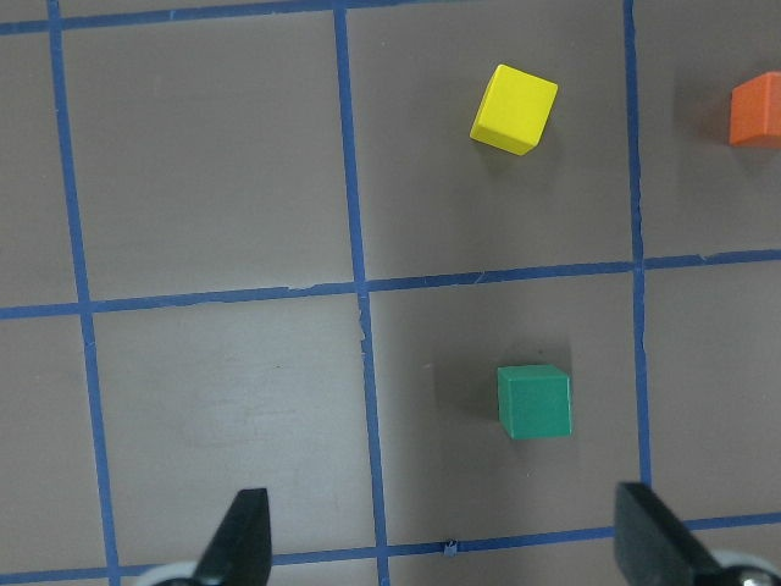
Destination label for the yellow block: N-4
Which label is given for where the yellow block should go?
The yellow block should go to N-4.

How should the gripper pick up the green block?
Line the fingers up with two opposite sides of the block and close them gently.

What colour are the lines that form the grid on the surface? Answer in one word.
Blue

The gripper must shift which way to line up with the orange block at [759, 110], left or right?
right

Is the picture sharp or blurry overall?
Mostly sharp

